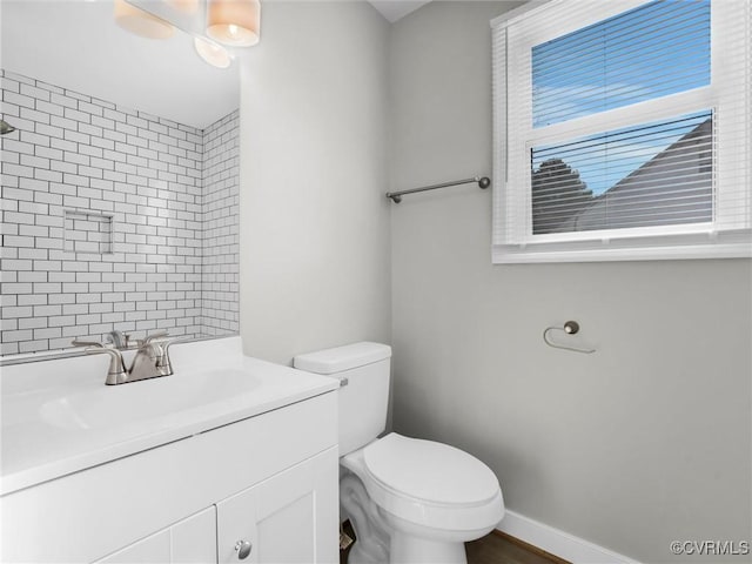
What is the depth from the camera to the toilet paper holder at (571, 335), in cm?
147.0
